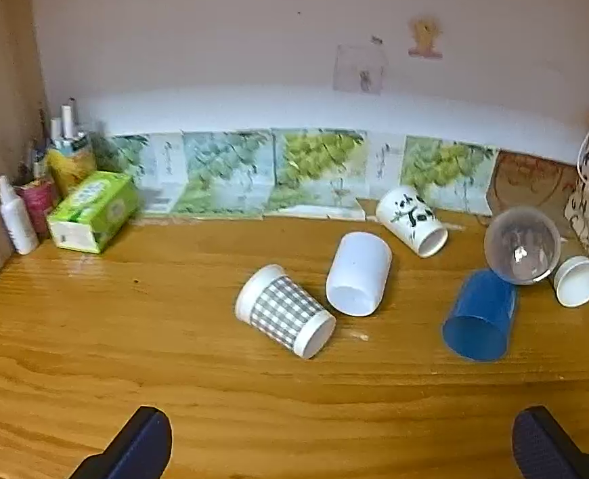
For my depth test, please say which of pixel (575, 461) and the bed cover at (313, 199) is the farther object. The camera can't see the bed cover from here.
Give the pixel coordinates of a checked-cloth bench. I'd need a view that shows the checked-cloth bench, and this one doesn't.
